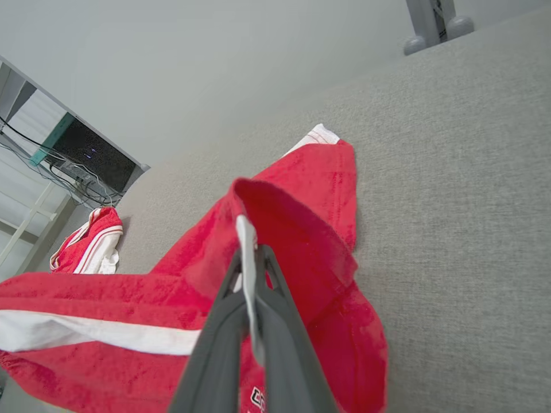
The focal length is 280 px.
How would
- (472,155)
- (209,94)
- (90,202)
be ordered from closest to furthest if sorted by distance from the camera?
(472,155), (209,94), (90,202)

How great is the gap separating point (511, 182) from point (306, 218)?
0.425 feet

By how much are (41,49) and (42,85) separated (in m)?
0.15

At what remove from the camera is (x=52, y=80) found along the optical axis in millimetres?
805

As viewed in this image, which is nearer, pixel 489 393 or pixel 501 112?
pixel 489 393

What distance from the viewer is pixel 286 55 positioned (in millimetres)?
620

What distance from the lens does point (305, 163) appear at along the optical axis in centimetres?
24.1

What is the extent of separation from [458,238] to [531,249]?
0.03 m

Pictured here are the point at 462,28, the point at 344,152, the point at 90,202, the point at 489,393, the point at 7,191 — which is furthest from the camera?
the point at 7,191

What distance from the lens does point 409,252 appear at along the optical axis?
18.0 centimetres

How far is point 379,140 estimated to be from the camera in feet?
0.83

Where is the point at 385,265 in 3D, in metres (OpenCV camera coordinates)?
(0.069, 0.038, 0.184)

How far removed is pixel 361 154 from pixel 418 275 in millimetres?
119

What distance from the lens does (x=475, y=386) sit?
0.13 meters

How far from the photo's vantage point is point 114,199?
1.82 m

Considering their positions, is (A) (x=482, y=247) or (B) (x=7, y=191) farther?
(B) (x=7, y=191)

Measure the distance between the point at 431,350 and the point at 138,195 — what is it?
21.00 inches

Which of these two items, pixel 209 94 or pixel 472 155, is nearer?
pixel 472 155

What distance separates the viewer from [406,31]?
54.3 centimetres

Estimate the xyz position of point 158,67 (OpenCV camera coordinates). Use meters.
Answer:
(-0.292, -0.347, 0.704)

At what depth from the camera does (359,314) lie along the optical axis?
0.16m

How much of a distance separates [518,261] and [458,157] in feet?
0.26

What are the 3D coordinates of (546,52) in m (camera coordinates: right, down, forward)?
(0.195, -0.111, 0.219)
